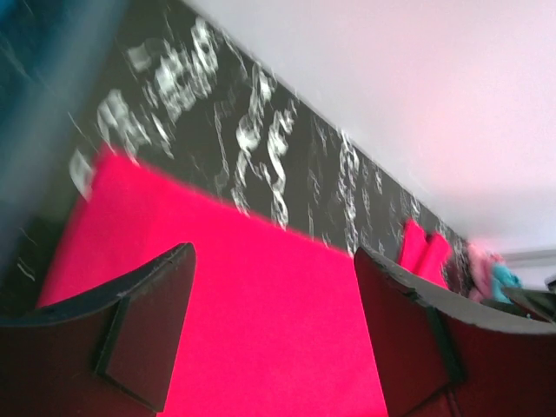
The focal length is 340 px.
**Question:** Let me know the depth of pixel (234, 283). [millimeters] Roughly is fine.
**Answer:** 275

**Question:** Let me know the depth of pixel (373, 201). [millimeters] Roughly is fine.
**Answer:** 486

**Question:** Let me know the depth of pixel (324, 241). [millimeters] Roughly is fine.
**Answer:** 379

